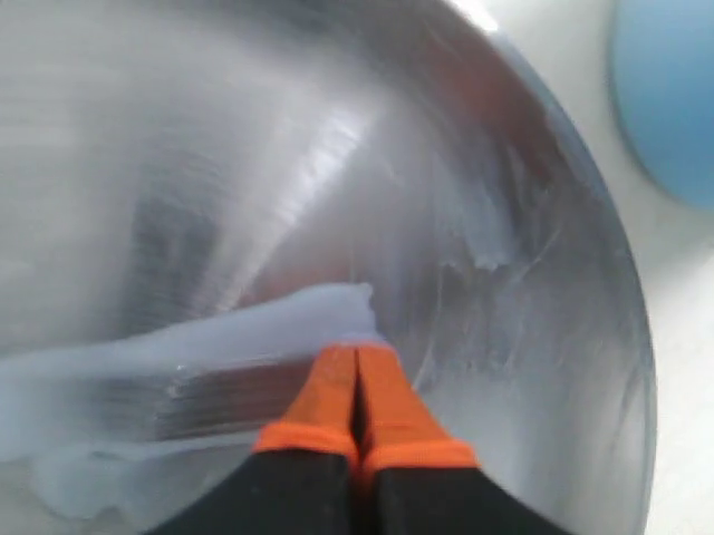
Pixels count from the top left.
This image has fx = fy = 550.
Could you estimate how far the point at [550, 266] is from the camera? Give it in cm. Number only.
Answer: 13.6
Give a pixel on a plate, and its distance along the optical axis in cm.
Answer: [280, 145], 11.5 cm
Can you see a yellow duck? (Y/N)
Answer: N
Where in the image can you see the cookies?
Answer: not in this picture
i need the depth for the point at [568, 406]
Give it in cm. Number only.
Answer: 14.4
